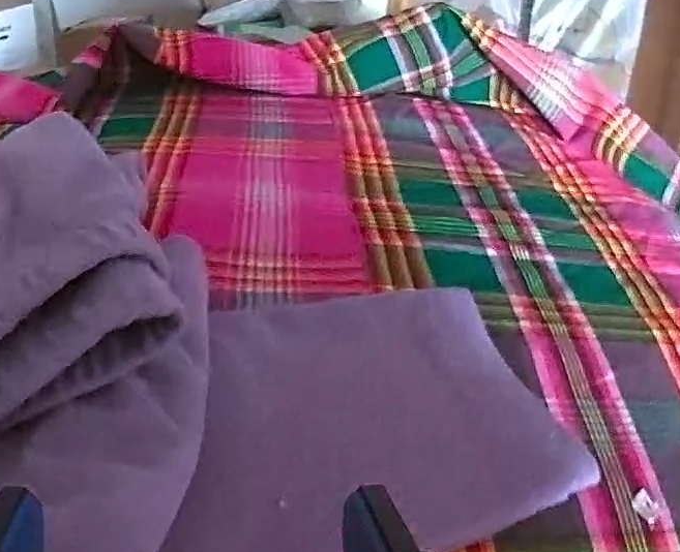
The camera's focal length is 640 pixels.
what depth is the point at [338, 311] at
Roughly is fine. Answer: I'd estimate 0.26 m.
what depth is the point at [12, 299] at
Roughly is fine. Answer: I'd estimate 0.16 m.
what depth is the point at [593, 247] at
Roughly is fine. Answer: I'd estimate 0.35 m.
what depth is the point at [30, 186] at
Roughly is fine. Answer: I'd estimate 0.21 m.
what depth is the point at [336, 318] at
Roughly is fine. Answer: I'd estimate 0.25 m.
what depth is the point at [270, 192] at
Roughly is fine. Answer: I'd estimate 0.35 m.
